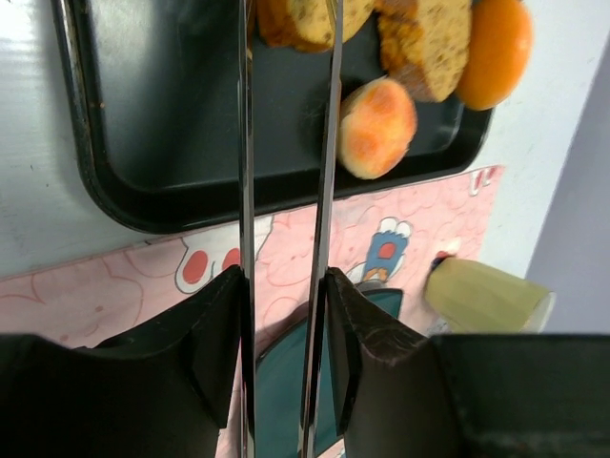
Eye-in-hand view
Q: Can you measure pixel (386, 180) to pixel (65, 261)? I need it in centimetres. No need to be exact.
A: Straight line: 21 cm.
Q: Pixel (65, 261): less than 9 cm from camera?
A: No
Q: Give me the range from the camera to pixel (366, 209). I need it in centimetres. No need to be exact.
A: Its depth is about 31 cm.
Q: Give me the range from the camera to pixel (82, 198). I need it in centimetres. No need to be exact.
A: Close to 18 cm.
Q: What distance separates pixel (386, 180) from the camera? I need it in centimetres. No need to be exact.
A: Looks like 28 cm.
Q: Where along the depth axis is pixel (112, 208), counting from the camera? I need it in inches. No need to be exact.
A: Roughly 6 in.
